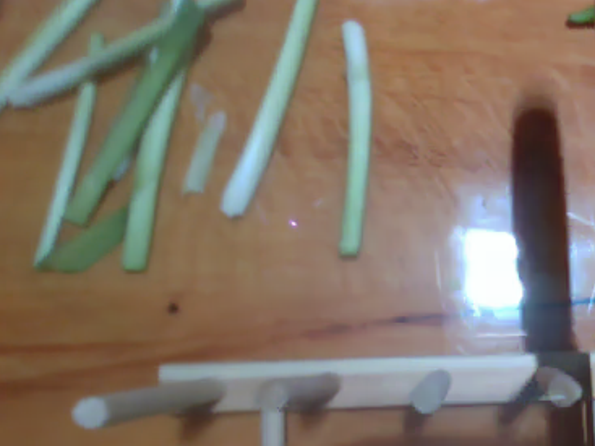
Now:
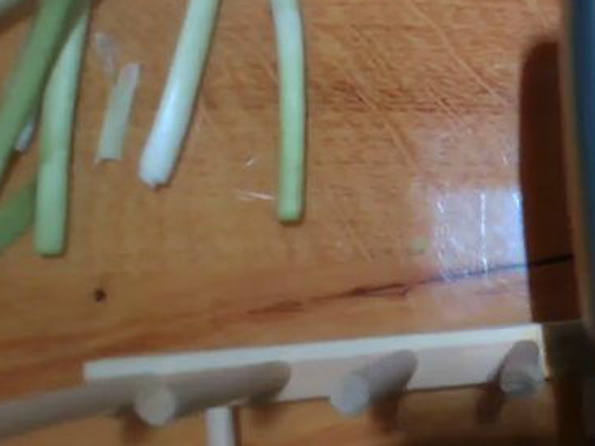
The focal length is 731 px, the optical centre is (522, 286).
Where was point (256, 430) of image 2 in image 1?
[301, 435]
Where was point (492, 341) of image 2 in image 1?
[517, 365]
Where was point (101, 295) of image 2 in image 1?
[174, 309]
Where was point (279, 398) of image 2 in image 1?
[328, 406]
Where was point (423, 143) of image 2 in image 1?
[467, 196]
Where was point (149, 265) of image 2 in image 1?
[221, 285]
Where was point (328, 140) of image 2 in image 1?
[385, 188]
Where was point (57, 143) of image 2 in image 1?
[150, 175]
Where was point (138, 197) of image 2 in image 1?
[216, 226]
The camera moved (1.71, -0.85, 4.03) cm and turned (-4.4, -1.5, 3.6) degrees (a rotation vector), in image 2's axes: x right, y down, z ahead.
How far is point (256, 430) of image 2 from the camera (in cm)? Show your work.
Match in image 1: (301, 435)
Lens distortion: small
Without the rotation = (301, 435) rotated by (4.4, 1.5, -3.6) degrees = (332, 389)
Disparity in x = 332 - 256 = 76 px
Pixels from centre = 332 - 522 = -190 px
Depth = (focal length * move right - pixels from centre * move ahead) / disparity = (731 * 1.71 - (-190) * 4.03) / 76 = (1250.01 - (-765.7)) / 76 = 2015.71 / 76 = 26.5 cm
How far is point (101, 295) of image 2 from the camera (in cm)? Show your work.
Match in image 1: (174, 309)
Lens distortion: small
Without the rotation = (174, 309) rotated by (4.4, 1.5, -3.6) degrees = (198, 274)
Disparity in x = 198 - 101 = 97 px
Pixels from centre = 198 - 522 = -324 px
Depth = (focal length * move right - pixels from centre * move ahead) / disparity = (731 * 1.71 - (-324) * 4.03) / 97 = (1250.01 - (-1305.72)) / 97 = 2555.73 / 97 = 26.3 cm
